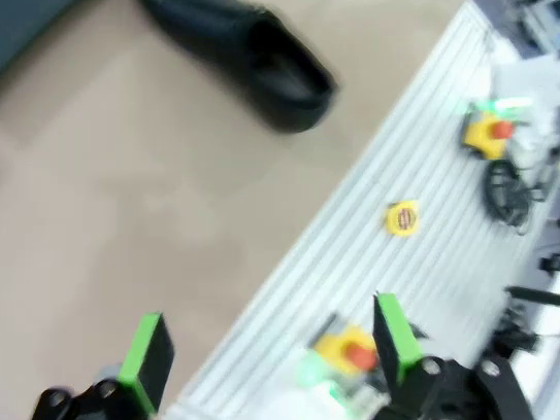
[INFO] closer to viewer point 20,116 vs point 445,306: Point 20,116
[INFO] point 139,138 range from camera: 373 mm
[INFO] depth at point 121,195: 368 mm
